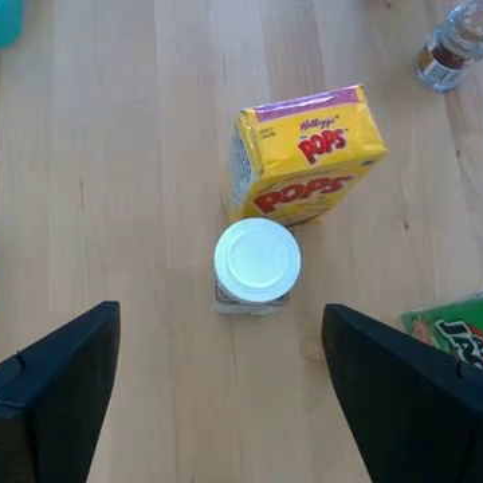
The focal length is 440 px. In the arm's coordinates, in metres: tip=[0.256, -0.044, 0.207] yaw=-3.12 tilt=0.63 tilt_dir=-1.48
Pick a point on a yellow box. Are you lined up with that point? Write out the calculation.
Yellow box: pixel (307, 146)
Where the gripper would land if it went straight down: (209, 354)
Error right in the picture ≈ 0.050 m
Error up in the picture ≈ 0.097 m
Picture right, in the arm's axes = (cos(yaw), sin(yaw)) = (cos(-3.12), sin(-3.12)) = (-1.000, -0.022)
Picture up, in the arm's axes = (-sin(yaw), cos(yaw)) = (0.022, -1.000)
Move = error right * picture right + error up * picture up = 0.050 * (-1.000, -0.022) + 0.097 * (0.022, -1.000) = (-0.048, -0.098) m
Target = tip + move = (0.256, -0.044) + (-0.048, -0.098) = (0.208, -0.142) m
Length of the move = sqrt((-0.048)^2 + (-0.098)^2) = 0.109 m
Lined up (within 0.02 m)? 0.109 >= 0.02, so no
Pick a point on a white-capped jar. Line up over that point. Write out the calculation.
White-capped jar: pixel (258, 254)
Where the gripper would land if it went straight down: (209, 354)
Error right in the picture ≈ 0.025 m
Error up in the picture ≈ 0.046 m
Picture right, in the arm's axes = (cos(yaw), sin(yaw)) = (cos(-3.12), sin(-3.12)) = (-1.000, -0.022)
Picture up, in the arm's axes = (-sin(yaw), cos(yaw)) = (0.022, -1.000)
Move = error right * picture right + error up * picture up = 0.025 * (-1.000, -0.022) + 0.046 * (0.022, -1.000) = (-0.024, -0.047) m
Target = tip + move = (0.256, -0.044) + (-0.024, -0.047) = (0.232, -0.091) m
Length of the move = sqrt((-0.024)^2 + (-0.047)^2) = 0.053 m
Lined up already (within 0.02 m)? 0.053 >= 0.02, so no
